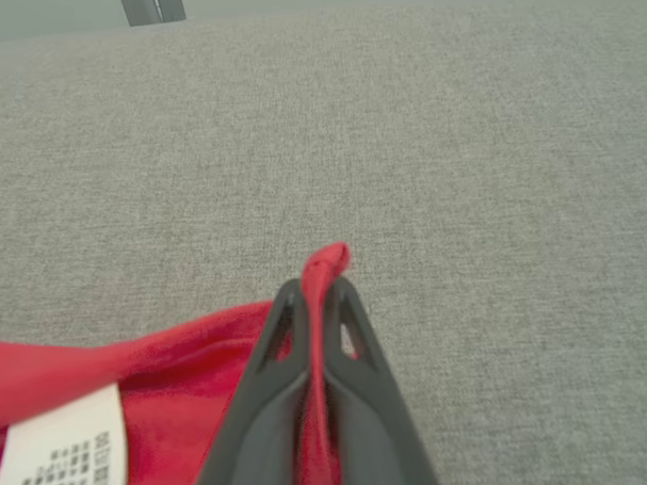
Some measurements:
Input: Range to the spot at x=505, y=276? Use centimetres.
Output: Somewhere near 16.9 cm.
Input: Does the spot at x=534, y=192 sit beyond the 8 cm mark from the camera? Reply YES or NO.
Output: YES
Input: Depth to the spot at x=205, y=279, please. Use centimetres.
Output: Looks like 17.4 cm.
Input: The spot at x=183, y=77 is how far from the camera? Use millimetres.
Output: Maybe 271 mm.
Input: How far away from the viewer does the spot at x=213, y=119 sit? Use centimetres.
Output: 23.9 cm from the camera.
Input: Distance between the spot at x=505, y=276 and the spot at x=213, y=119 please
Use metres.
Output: About 0.145 m apart.
